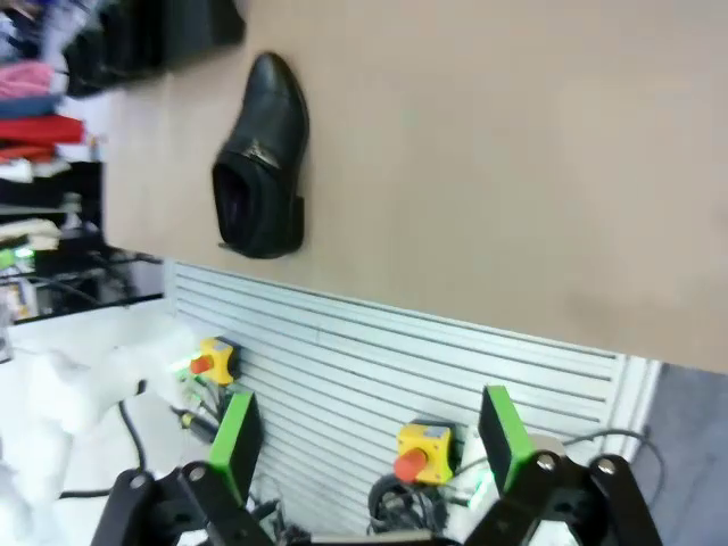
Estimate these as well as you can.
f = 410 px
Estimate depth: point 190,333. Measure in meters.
0.915 meters, roughly.
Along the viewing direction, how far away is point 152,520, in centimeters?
Close to 8.4 centimeters.
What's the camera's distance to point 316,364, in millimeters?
727 millimeters from the camera.
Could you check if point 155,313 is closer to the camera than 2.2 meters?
yes
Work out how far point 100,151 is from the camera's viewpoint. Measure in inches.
110.1 inches from the camera.
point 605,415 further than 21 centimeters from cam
yes
